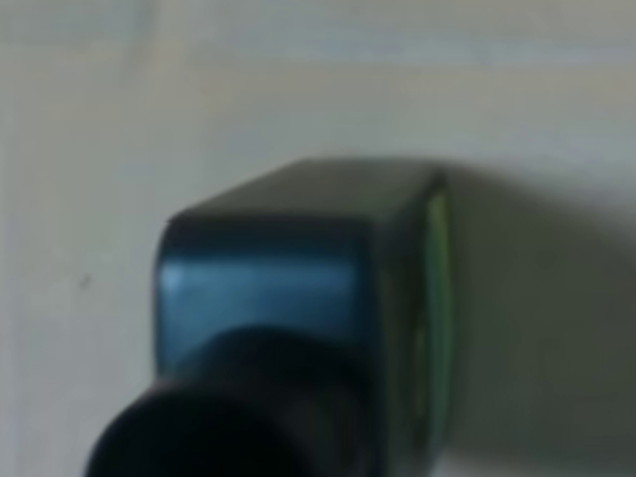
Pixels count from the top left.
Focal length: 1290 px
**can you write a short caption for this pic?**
a blurry close-up of a dark, boxy object with a shiny blue face on a pale surface.

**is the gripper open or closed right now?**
can't tell, no jaws clearly visible

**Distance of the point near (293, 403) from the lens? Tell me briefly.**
That's 16.3 cm.

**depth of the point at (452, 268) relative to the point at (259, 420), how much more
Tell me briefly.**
12.3 cm behind.

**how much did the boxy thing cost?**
can't tell from the photo

